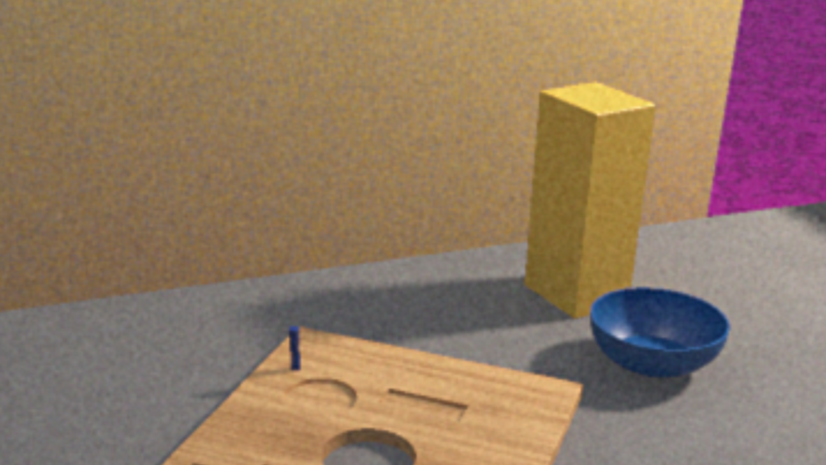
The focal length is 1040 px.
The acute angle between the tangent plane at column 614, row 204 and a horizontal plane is 90 degrees.
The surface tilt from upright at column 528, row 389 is 90 degrees.
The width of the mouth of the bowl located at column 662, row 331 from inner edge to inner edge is 0.081 metres.
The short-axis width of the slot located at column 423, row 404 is 0.019 metres.
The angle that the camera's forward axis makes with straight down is 67 degrees.
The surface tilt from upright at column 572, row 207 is 0 degrees.
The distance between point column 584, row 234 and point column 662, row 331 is 0.082 metres.
